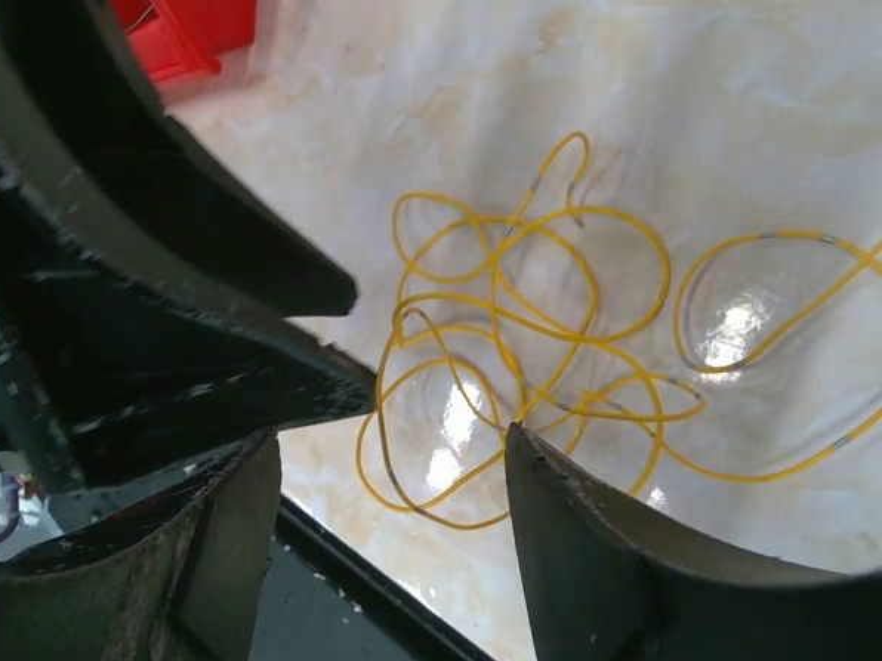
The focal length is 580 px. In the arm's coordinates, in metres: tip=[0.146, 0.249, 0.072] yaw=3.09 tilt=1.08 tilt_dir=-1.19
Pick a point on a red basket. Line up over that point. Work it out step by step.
Red basket: pixel (176, 37)
Going straight down, the gripper lands at: (510, 427)
Offset right in the image ~ -0.134 m
Offset up in the image ~ 0.166 m
Image right, in the arm's axes = (cos(yaw), sin(yaw)) = (cos(3.09), sin(3.09)) = (-0.999, 0.052)
Image up, in the arm's axes = (-sin(yaw), cos(yaw)) = (-0.052, -0.999)
Move = offset right * image right + offset up * image up = -0.134 * (-0.999, 0.052) + 0.166 * (-0.052, -0.999) = (0.125, -0.173) m
Goal = tip + move = (0.146, 0.249) + (0.125, -0.173) = (0.271, 0.076) m
Distance to move = sqrt(0.125**2 + (-0.173)**2) = 0.213 m
Lined up before moving (within 0.02 m)? 0.213 >= 0.02, so no
